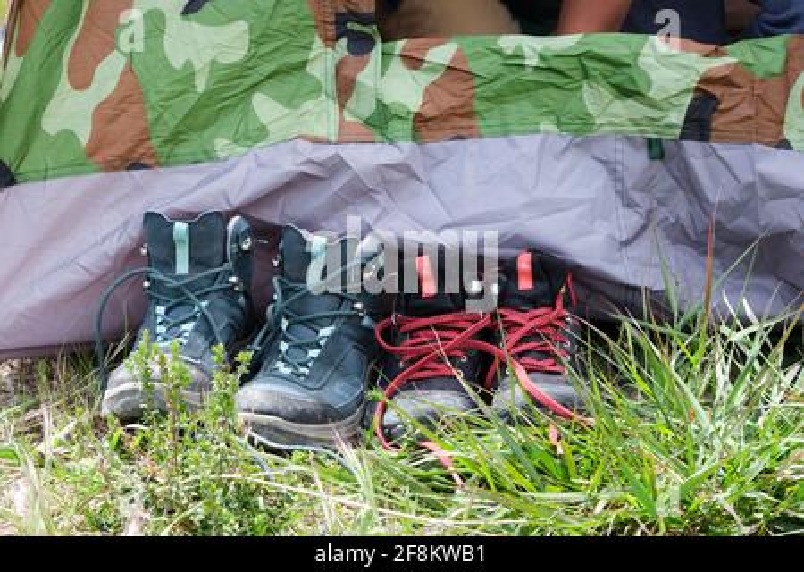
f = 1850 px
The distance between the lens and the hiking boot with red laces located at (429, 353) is 1.7m.
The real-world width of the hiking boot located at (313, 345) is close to 0.1m.
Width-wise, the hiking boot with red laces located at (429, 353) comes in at 0.1m.
